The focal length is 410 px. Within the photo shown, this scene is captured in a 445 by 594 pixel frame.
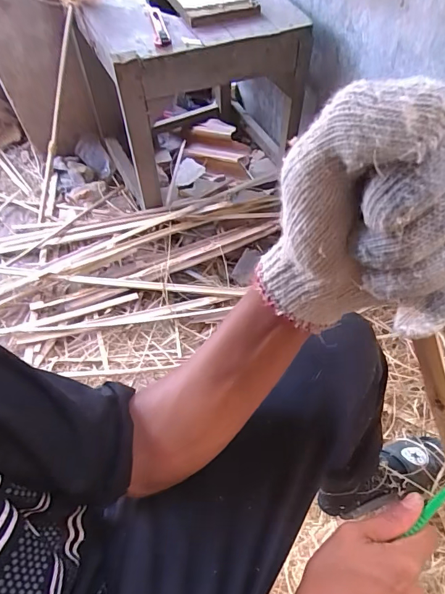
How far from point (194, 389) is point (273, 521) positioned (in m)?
0.136

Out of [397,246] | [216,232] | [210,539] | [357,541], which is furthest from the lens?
[216,232]

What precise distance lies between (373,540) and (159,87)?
0.955 metres

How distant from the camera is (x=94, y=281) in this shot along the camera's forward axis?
1058mm

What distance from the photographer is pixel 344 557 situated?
0.257 m

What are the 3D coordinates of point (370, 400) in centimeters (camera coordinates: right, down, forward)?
(14.2, 9.9, 36.8)

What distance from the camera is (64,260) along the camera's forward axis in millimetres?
1139

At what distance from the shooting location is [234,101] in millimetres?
1634

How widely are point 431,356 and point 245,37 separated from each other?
0.950m

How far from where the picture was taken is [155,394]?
31.2 cm

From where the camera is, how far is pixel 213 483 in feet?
1.110

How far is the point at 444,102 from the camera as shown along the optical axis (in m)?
0.133

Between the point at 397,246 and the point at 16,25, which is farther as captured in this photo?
the point at 16,25

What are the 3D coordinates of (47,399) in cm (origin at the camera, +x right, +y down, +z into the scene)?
(-11.9, 7.2, 28.3)

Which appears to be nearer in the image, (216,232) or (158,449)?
(158,449)

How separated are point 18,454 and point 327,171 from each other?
248 mm

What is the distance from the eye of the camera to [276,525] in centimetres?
31.0

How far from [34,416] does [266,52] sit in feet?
3.137

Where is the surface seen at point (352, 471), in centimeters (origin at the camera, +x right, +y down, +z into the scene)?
(17.9, 24.1, 51.9)

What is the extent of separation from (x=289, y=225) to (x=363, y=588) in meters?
0.243

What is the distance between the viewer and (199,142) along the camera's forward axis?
5.009 ft

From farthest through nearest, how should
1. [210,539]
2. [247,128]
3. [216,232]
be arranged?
1. [247,128]
2. [216,232]
3. [210,539]

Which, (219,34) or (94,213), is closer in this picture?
(219,34)
